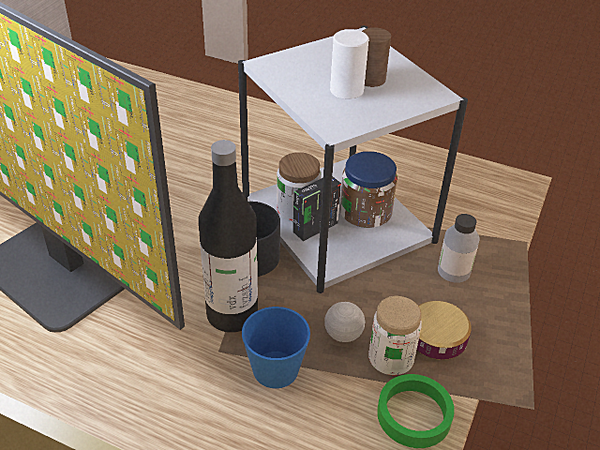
Given the box seen at (x=311, y=208) and the monitor seen at (x=49, y=156), return the one closer to the camera. Answer in a sentence. In the comparison between the box seen at (x=311, y=208) and the monitor seen at (x=49, y=156), the closer to the camera is the monitor.
what depth is pixel (x=279, y=196) at
Roughly is fine. Tell me briefly. Pixel (x=279, y=196) lies at roughly 1193 millimetres from the camera.
Find the depth of the bottle seen at (x=458, y=249). Roughly is fine. Answer in a sentence. Relative to the camera, the bottle seen at (x=458, y=249) sits at a depth of 1098 millimetres.
